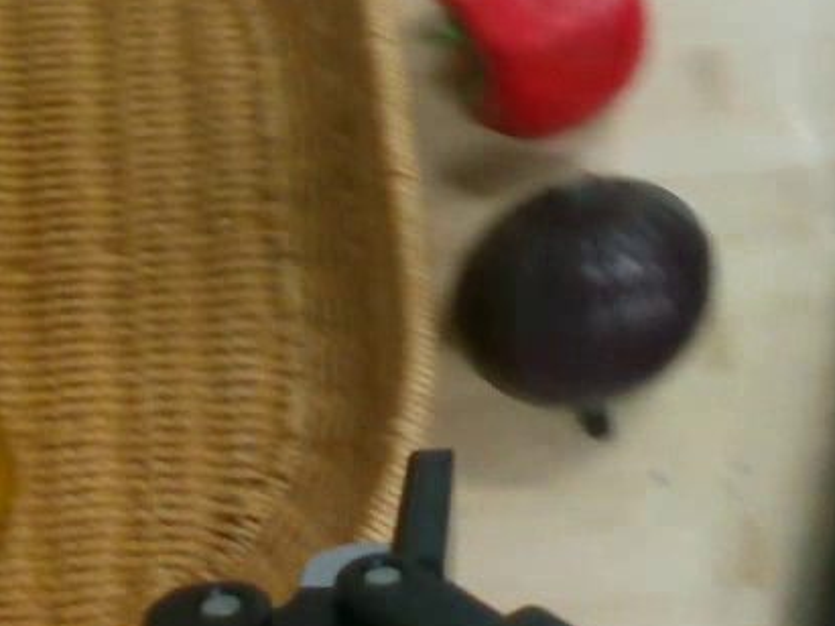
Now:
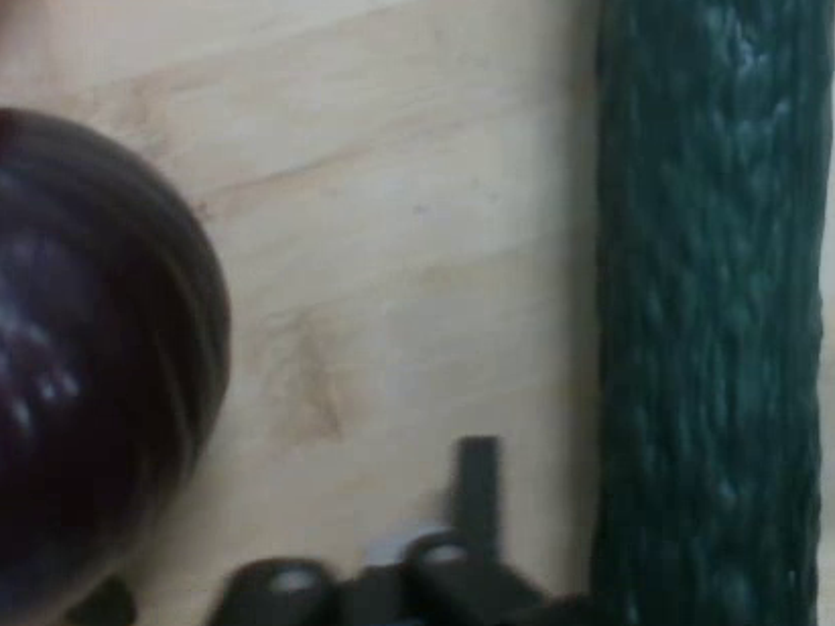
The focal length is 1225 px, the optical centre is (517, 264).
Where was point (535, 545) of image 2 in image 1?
[819, 448]
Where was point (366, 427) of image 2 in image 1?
[741, 371]
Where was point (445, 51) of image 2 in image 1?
[811, 195]
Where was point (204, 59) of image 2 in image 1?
[688, 176]
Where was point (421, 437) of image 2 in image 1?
[769, 382]
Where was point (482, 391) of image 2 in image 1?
[803, 366]
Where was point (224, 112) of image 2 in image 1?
[694, 203]
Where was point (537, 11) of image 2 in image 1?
out of view
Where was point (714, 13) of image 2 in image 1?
out of view
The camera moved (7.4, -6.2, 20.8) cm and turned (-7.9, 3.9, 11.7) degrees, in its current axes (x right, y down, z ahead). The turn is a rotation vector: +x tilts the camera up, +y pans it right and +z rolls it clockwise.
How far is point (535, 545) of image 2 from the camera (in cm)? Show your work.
In image 1: (819, 448)
Lens distortion: small
With the camera's turn undone = (819, 448) rotated by (7.9, -3.9, -11.7) degrees = (744, 222)
Disparity in y = 222 - 545 = -323 px
Pixels from centre = 222 - 264 = -42 px
Depth = (focal length * move down - pixels from centre * move ahead) / disparity = (1225 * (-6.2) - (-42) * 20.8) / (-323) = (-7595 - (-873.6)) / (-323) = -6721.4 / (-323) = 20.8 cm
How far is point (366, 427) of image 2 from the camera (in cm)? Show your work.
In image 1: (741, 371)
Lens distortion: small
With the camera's turn undone = (741, 371) rotated by (7.9, -3.9, -11.7) degrees = (656, 164)
Disparity in x = 656 - 366 = 290 px
Pixels from centre = 656 - 517 = 139 px
Depth = (focal length * move right - pixels from centre * move ahead) / disparity = (1225 * 7.4 - 139 * 20.8) / 290 = (9065 - 2891.2) / 290 = 6173.8 / 290 = 21.3 cm
